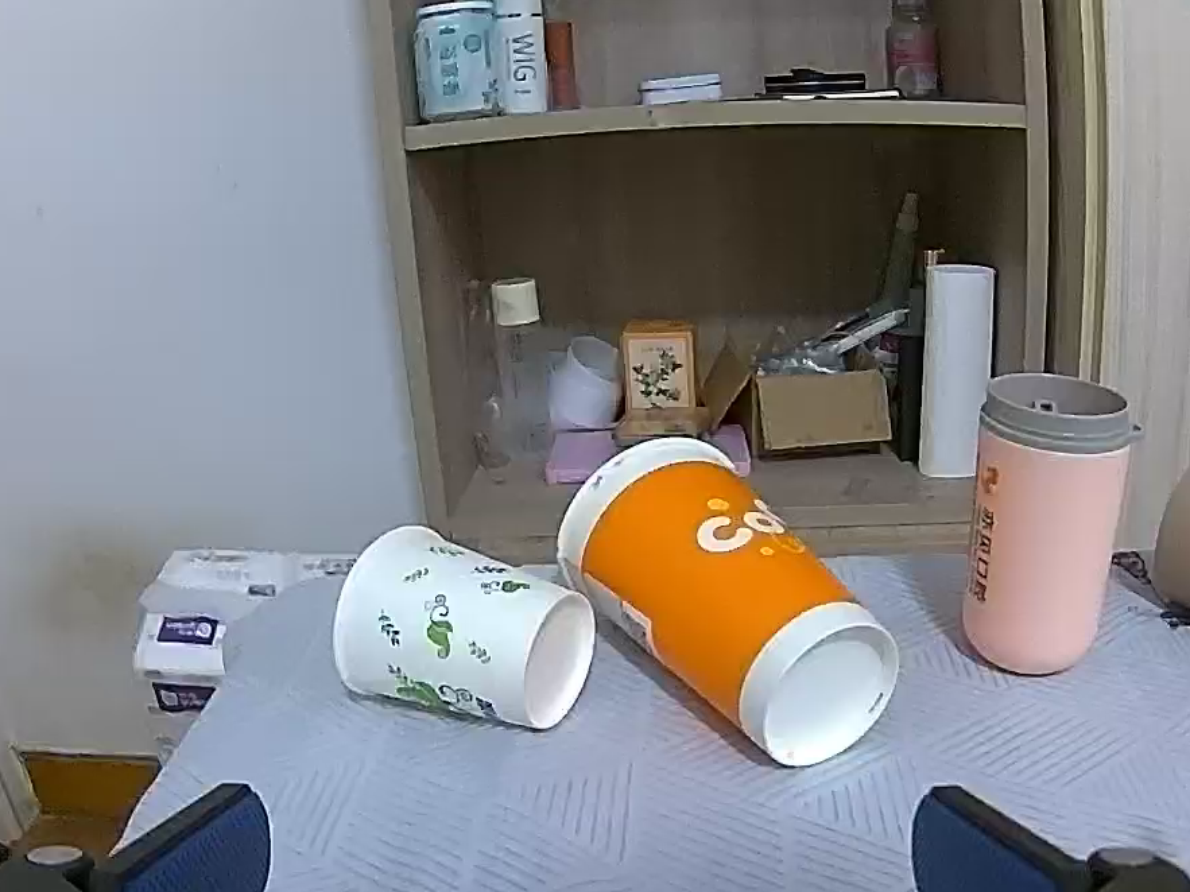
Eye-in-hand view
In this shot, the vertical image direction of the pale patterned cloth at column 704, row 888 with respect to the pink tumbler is down.
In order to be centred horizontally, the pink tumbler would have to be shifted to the left.
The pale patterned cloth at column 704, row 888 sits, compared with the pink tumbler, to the left in the photo.
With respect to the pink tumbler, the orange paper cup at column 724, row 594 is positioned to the left in the frame.
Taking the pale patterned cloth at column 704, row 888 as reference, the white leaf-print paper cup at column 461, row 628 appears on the left side in the photo.
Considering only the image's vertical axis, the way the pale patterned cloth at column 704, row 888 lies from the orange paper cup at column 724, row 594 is down.
